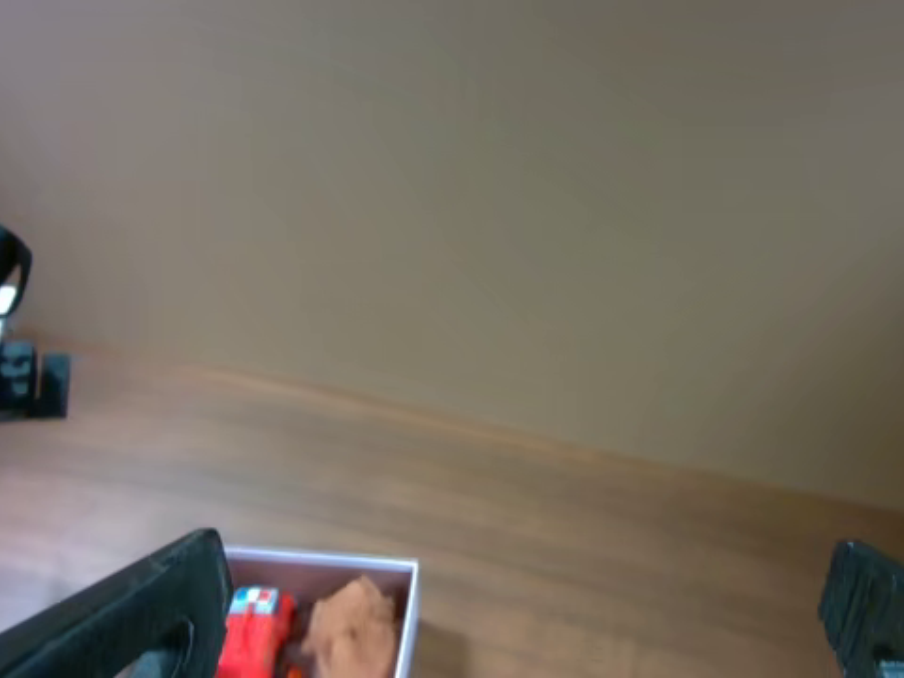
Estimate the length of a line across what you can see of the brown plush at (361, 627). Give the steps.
Physical size ≈ 7.4 cm
Opposite edges: (309, 627), (394, 627)
Size in pixels = 394 - 309 = 85 px
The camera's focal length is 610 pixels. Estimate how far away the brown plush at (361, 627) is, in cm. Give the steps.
Distance = focal length · physical size / size in pixels = 610 · 7.4 / 85 = 53.1 cm
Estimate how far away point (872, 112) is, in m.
0.57
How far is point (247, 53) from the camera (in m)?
0.67
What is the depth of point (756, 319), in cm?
72.3
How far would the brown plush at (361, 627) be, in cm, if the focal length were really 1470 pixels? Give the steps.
Distance = focal length · physical size / size in pixels = 1470 · 7.4 / 85 = 128.0 cm
